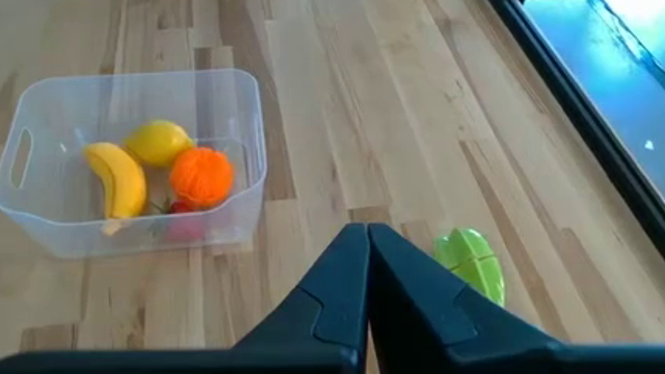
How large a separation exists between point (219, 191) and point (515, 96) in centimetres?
35.9

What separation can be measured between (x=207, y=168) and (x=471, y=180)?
25.4 cm

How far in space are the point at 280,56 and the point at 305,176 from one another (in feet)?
0.594

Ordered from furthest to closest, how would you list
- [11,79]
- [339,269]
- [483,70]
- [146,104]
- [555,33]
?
[555,33] > [483,70] > [11,79] > [146,104] > [339,269]

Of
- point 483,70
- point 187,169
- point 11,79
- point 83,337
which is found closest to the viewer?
point 83,337

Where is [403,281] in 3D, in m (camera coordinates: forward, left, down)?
(0.078, -0.011, 0.014)

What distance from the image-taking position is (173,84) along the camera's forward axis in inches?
18.25

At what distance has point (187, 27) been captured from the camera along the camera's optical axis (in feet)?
1.993

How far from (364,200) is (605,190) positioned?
0.247 m

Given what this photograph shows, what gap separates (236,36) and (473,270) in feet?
1.296

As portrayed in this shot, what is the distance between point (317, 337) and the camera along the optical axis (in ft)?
0.203

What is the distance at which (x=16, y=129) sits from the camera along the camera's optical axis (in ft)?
1.305

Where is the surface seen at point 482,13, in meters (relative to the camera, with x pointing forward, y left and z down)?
(0.682, -0.205, -0.238)

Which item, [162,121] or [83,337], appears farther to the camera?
[162,121]

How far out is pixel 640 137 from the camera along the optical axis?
2.034 metres

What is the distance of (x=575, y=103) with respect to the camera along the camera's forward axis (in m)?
0.566

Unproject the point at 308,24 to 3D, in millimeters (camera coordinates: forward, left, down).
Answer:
(632, 31, -208)

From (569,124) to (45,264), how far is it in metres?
0.537

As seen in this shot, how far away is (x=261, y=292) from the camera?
41.2 cm

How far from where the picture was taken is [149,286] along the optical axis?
0.405 metres

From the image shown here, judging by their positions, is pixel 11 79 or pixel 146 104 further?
pixel 11 79

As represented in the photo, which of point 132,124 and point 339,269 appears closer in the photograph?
point 339,269

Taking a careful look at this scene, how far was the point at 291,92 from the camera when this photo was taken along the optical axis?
0.554m
